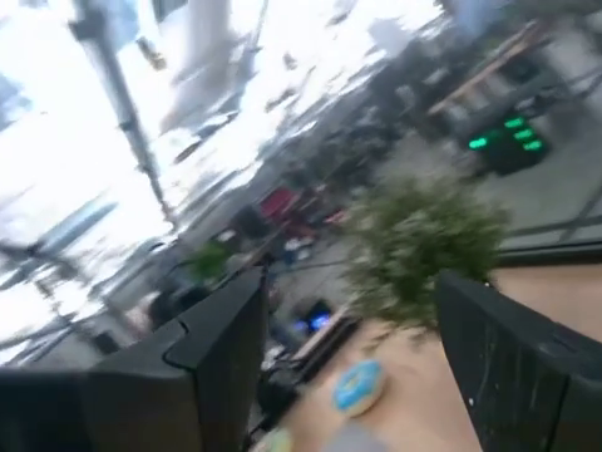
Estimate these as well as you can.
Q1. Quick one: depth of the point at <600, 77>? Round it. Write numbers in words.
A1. Three hundred three centimetres

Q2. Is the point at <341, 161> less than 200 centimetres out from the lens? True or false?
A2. False

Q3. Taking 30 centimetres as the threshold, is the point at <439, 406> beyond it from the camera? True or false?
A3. True

